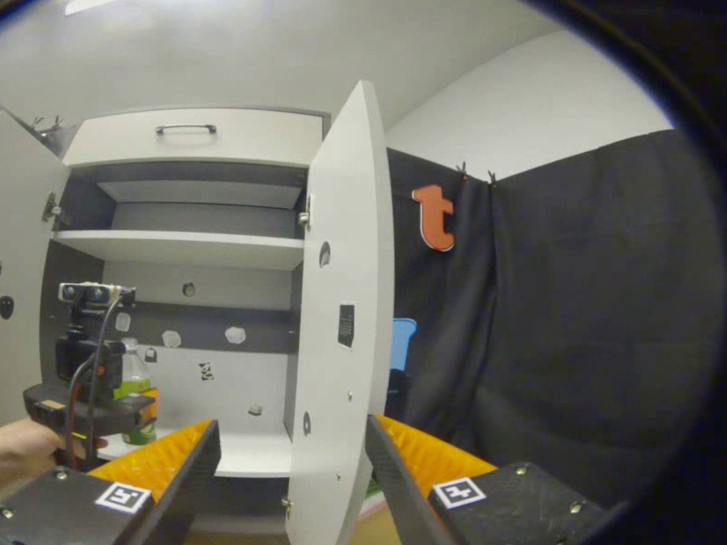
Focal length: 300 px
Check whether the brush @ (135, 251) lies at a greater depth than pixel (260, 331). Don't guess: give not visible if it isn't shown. not visible
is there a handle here Yes.
